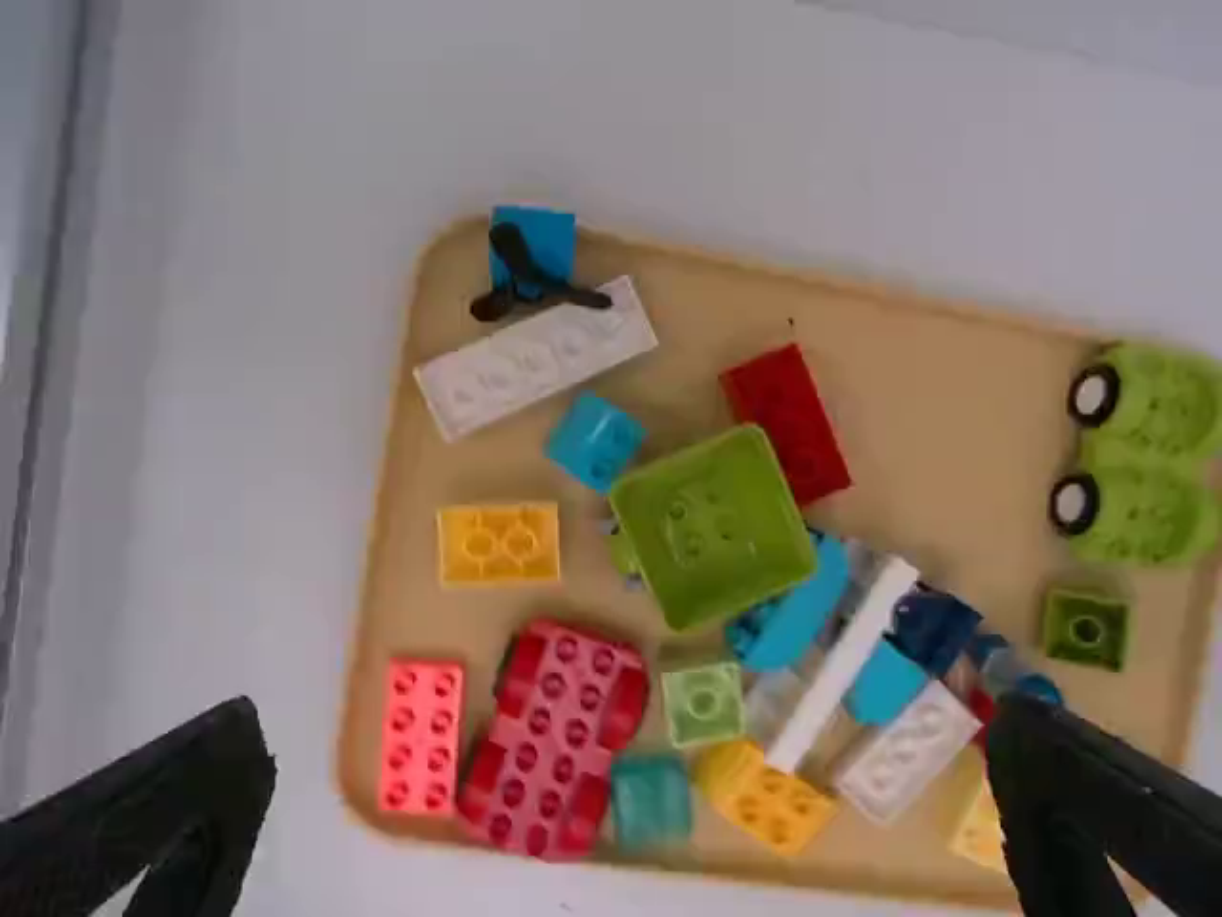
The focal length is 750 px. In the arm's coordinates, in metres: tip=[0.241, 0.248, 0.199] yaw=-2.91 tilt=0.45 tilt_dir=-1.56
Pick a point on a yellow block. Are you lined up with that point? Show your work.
Yellow block: pixel (493, 545)
Where the gripper would land: (574, 536)
Gap right in the picture ≈ -0.032 m
Gap up in the picture ≈ -0.001 m
Picture right, in the arm's axes = (cos(yaw), sin(yaw)) = (cos(-2.91), sin(-2.91)) = (-0.973, -0.230)
Picture up, in the arm's axes = (-sin(yaw), cos(yaw)) = (0.230, -0.973)
Move = gap right × picture right + gap up × picture up = -0.032 × (-0.973, -0.230) + (-0.001) × (0.230, -0.973) = (0.031, 0.008) m
Target = tip + move = (0.241, 0.248) + (0.031, 0.008) = (0.272, 0.256) m
Length of the move = √(0.031² + 0.008²) = 0.032 m
Lined up (within 0.02 m)? 0.032 ≥ 0.02, so no
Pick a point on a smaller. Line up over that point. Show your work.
Smaller: pixel (596, 438)
Where the gripper would land: (574, 536)
Gap right in the picture ≈ 0.008 m
Gap up in the picture ≈ 0.041 m
Picture right, in the arm's axes = (cos(yaw), sin(yaw)) = (cos(-2.91), sin(-2.91)) = (-0.973, -0.230)
Picture up, in the arm's axes = (-sin(yaw), cos(yaw)) = (0.230, -0.973)
Move = gap right × picture right + gap up × picture up = 0.008 × (-0.973, -0.230) + 0.041 × (0.230, -0.973) = (0.002, -0.042) m
Target = tip + move = (0.241, 0.248) + (0.002, -0.042) = (0.243, 0.206) m
Length of the move = √(0.002² + (-0.042)²) = 0.042 m
Already lined up (within 0.02 m)? 0.042 ≥ 0.02, so no
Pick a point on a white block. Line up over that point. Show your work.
White block: pixel (898, 759)
Where the gripper would land: (574, 536)
Gap right in the picture ≈ 0.143 m
Gap up in the picture ≈ -0.099 m
Picture right, in the arm's axes = (cos(yaw), sin(yaw)) = (cos(-2.91), sin(-2.91)) = (-0.973, -0.230)
Picture up, in the arm's axes = (-sin(yaw), cos(yaw)) = (0.230, -0.973)
Move = gap right × picture right + gap up × picture up = 0.143 × (-0.973, -0.230) + (-0.099) × (0.230, -0.973) = (-0.162, 0.063) m
Target = tip + move = (0.241, 0.248) + (-0.162, 0.063) = (0.079, 0.311) m
Length of the move = √((-0.162)² + 0.063²) = 0.174 m
Already lined up (within 0.02 m)? 0.174 ≥ 0.02, so no
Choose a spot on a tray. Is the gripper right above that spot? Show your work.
Tray: pixel (944, 396)
Where the gripper would land: (574, 536)
Gap right in the picture ≈ 0.165 m
Gap up in the picture ≈ 0.061 m
Picture right, in the arm's axes = (cos(yaw), sin(yaw)) = (cos(-2.91), sin(-2.91)) = (-0.973, -0.230)
Picture up, in the arm's axes = (-sin(yaw), cos(yaw)) = (0.230, -0.973)
Move = gap right × picture right + gap up × picture up = 0.165 × (-0.973, -0.230) + 0.061 × (0.230, -0.973) = (-0.147, -0.097) m
Target = tip + move = (0.241, 0.248) + (-0.147, -0.097) = (0.094, 0.151) m
Length of the move = √((-0.147)² + (-0.097)²) = 0.176 m
Lined up (within 0.02 m)? 0.176 ≥ 0.02, so no
